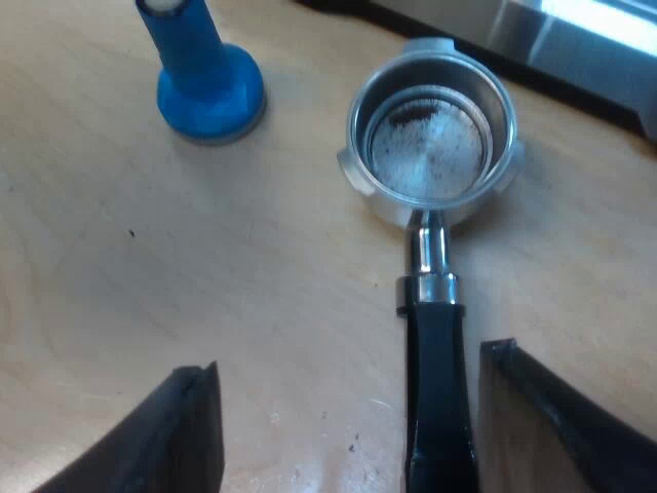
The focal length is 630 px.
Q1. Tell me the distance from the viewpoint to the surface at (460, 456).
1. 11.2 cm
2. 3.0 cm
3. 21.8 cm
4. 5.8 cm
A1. 3. 21.8 cm

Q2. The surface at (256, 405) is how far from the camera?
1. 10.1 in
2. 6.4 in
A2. 1. 10.1 in

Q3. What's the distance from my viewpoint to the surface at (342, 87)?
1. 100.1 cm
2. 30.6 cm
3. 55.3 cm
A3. 2. 30.6 cm

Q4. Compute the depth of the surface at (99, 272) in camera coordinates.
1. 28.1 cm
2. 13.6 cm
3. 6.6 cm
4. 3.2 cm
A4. 1. 28.1 cm

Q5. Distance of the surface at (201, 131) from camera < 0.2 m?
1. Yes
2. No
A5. 2. No

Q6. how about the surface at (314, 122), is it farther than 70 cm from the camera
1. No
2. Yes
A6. 1. No

